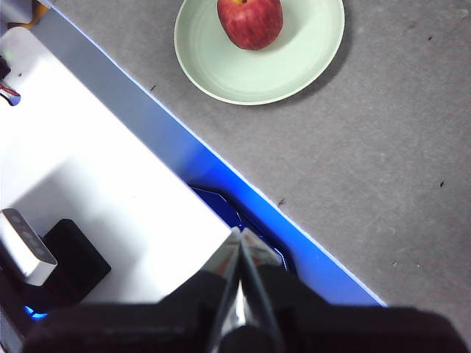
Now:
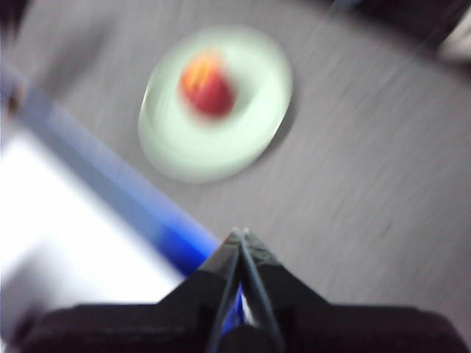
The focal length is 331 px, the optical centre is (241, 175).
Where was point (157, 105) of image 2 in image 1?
[195, 19]
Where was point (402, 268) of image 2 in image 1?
[451, 227]
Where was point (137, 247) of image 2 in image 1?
[168, 175]
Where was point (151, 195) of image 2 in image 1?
[185, 122]
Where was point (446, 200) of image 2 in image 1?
out of view
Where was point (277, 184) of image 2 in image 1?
[324, 123]
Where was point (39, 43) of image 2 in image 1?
out of view
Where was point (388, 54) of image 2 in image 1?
out of view
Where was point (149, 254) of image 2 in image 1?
[180, 184]
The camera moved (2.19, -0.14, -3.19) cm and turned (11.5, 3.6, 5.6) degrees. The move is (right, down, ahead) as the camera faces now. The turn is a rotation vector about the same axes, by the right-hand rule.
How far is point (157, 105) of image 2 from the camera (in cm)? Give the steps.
Match in image 1: (195, 19)
Lens distortion: small
Corrected for the turn = (195, 19) rotated by (-11.5, -3.6, -5.6) degrees = (166, 99)
Disparity in x = 166 - 157 = 9 px, too small to triangulate
Estimated depth ~ 49.4 cm
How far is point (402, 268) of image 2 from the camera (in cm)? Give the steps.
Match in image 1: (451, 227)
Lens distortion: small
Corrected for the turn = (451, 227) rotated by (-11.5, -3.6, -5.6) degrees = (439, 274)
Disparity in x = 439 - 402 = 37 px
Pixels from centre = 439 - 241 = 198 px
Depth = (focal length * move right - pixels from centre * move ahead) / disparity = (331 * 2.19 - 198 * (-3.19)) / 37 = (724.89 - (-631.62)) / 37 = 1356.51 / 37 = 36.7 cm
